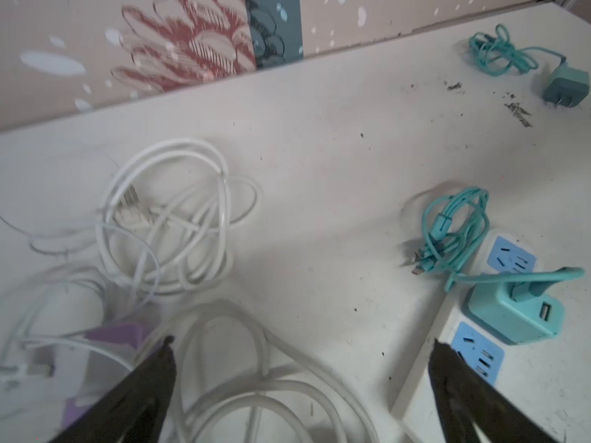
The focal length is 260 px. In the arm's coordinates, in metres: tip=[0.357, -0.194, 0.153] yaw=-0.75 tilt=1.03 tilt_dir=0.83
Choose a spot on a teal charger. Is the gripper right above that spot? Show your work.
Teal charger: at (509, 305)
Spot straight below the gripper: (299, 372)
Gap right in the picture: about 0.138 m
Gap up in the picture: about 0.031 m
Picture right, in the arm's axes = (cos(yaw), sin(yaw)) = (cos(-0.75), sin(-0.75)) = (0.732, -0.682)
Picture up, in the arm's axes = (-sin(yaw), cos(yaw)) = (0.682, 0.732)
Move = gap right * picture right + gap up * picture up = 0.138 * (0.732, -0.682) + 0.031 * (0.682, 0.732) = (0.122, -0.071) m
Target = tip + move = (0.357, -0.194) + (0.122, -0.071) = (0.479, -0.265) m
Distance to move = sqrt(0.122^2 + (-0.071)^2) = 0.141 m
Lined up (within 0.02 m)? 0.141 >= 0.02, so no
